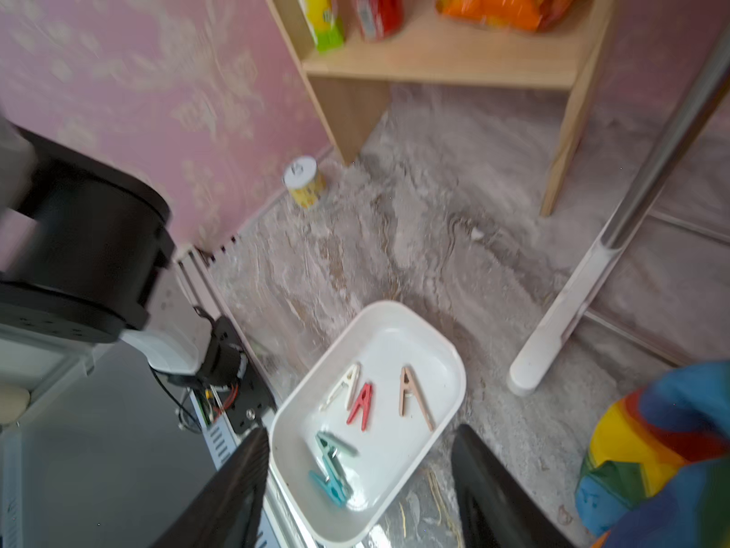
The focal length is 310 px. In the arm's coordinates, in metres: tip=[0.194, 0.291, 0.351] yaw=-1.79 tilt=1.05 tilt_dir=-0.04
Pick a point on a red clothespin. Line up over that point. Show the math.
Red clothespin: at (362, 402)
Where the gripper would land: (441, 468)
Error right in the picture ~ -0.093 m
Error up in the picture ~ 0.072 m
Picture right, in the arm's axes = (cos(yaw), sin(yaw)) = (cos(-1.79), sin(-1.79)) = (-0.217, -0.976)
Picture up, in the arm's axes = (-sin(yaw), cos(yaw)) = (0.976, -0.217)
Move = error right * picture right + error up * picture up = -0.093 * (-0.217, -0.976) + 0.072 * (0.976, -0.217) = (0.090, 0.075) m
Goal = tip + move = (0.194, 0.291) + (0.090, 0.075) = (0.284, 0.366) m
Distance to move = sqrt(0.090**2 + 0.075**2) = 0.117 m
Lined up before moving (within 0.02 m)? 0.117 >= 0.02, so no
